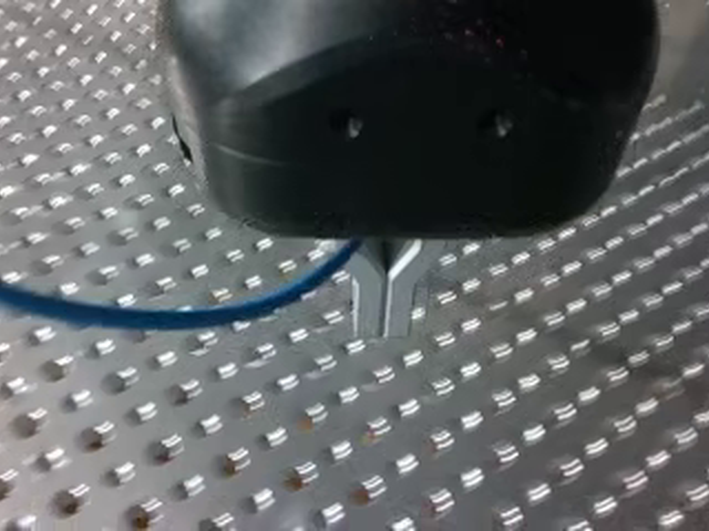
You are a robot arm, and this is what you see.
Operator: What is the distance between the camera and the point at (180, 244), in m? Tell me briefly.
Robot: From the lens, the point at (180, 244) is about 0.251 m away.
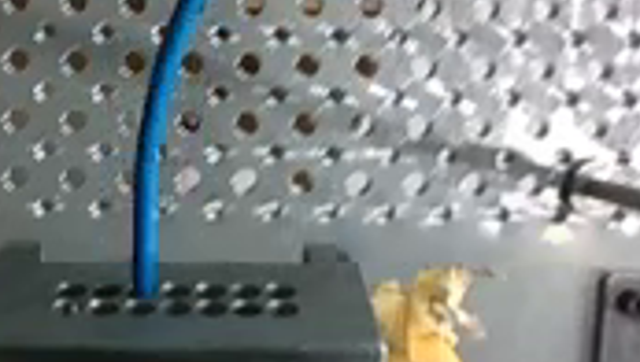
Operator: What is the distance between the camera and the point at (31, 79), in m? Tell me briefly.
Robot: From the lens, the point at (31, 79) is about 0.373 m away.
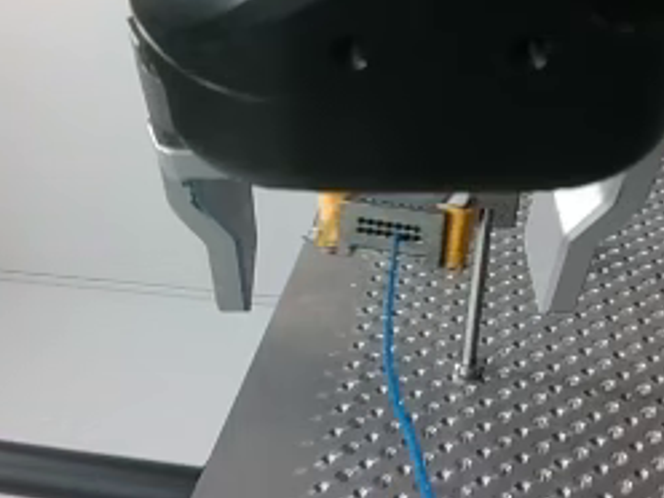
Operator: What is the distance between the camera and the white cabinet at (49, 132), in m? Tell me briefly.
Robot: From the lens, the white cabinet at (49, 132) is about 1.642 m away.
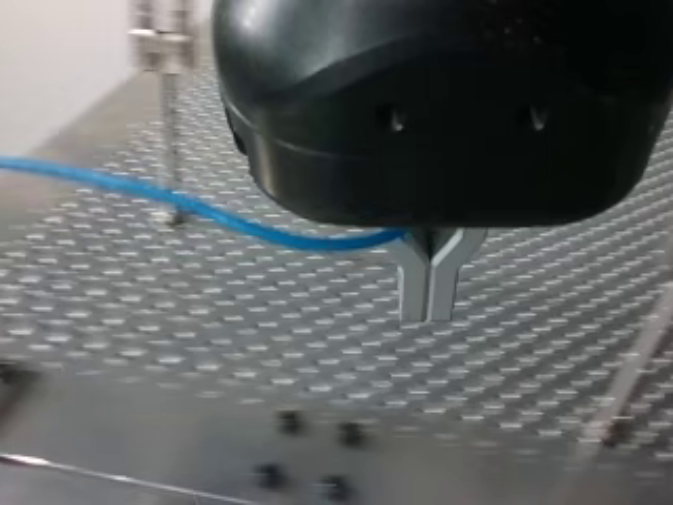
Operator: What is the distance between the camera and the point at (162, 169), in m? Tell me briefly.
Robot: From the lens, the point at (162, 169) is about 0.501 m away.
